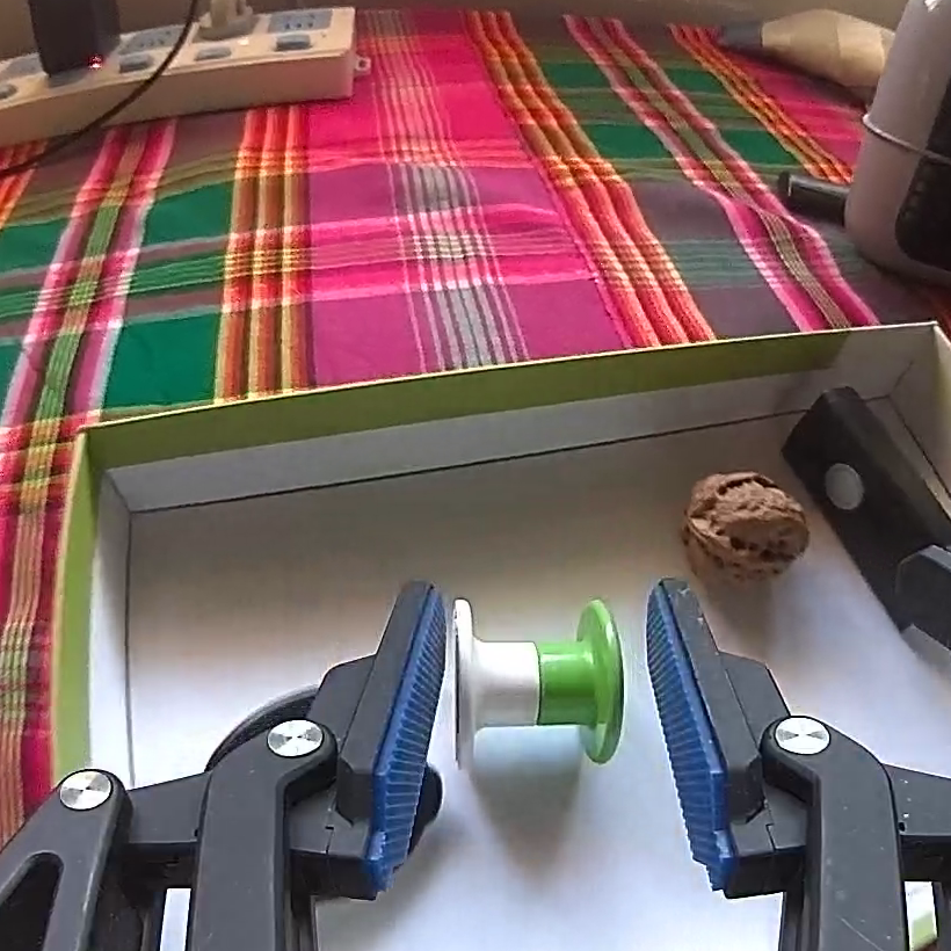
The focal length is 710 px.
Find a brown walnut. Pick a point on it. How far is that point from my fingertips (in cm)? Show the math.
Where the fingertips would meet: pixel (538, 603), depth ≈ 13.1 cm
Brown walnut: pixel (747, 530), depth ≈ 15.4 cm
Ahead = object depth − fingertip depth = 15.4 − 13.1 = 2.3 cm
Right of the fingertips ≈ 4.7 cm
Down from the fingertips ≈ -0.9 cm
Total distance = √(ahead² + right² + down²) = √(2.3² + 4.7² + (-0.9)²) = 5.3 cm
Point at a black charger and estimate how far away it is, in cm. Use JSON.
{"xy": [138, 84], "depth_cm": 27.5}
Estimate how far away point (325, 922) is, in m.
0.110
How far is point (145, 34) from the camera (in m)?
0.307
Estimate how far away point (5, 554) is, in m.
0.149
